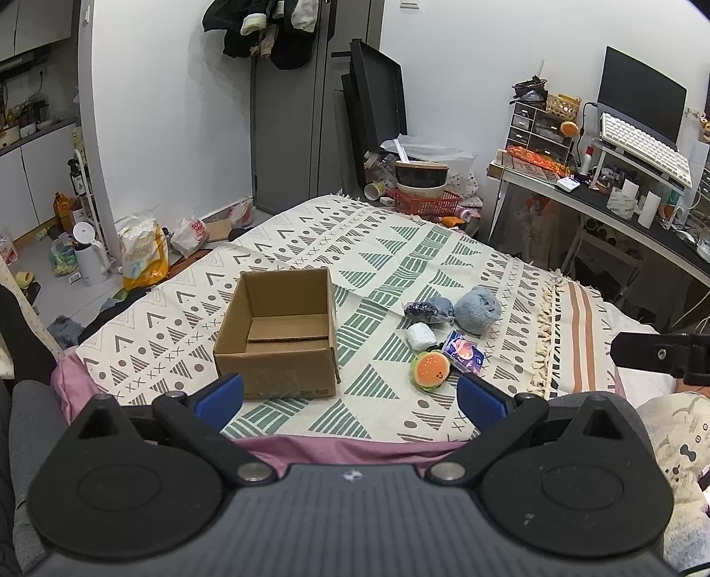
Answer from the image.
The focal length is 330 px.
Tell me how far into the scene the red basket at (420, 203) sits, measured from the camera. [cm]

90.9 centimetres

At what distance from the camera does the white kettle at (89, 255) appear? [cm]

115.9 centimetres

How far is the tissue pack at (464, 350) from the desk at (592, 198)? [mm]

609 millimetres

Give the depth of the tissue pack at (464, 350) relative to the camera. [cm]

49.1 centimetres

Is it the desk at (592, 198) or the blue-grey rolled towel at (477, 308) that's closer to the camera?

The blue-grey rolled towel

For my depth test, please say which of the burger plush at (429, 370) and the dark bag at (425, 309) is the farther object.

The dark bag

